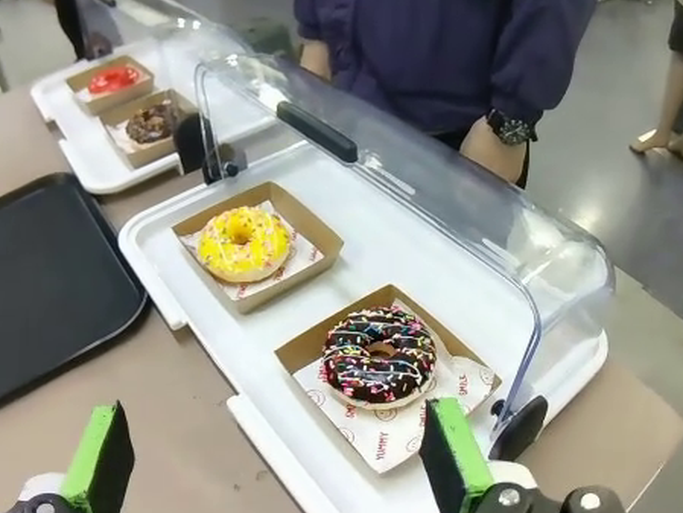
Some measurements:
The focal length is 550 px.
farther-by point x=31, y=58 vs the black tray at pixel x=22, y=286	2253mm
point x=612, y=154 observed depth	2134mm
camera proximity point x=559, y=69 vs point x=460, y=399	point x=460, y=399
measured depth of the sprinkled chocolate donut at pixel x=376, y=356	436mm
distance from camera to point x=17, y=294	550mm
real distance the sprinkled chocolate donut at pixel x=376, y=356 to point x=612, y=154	2104mm
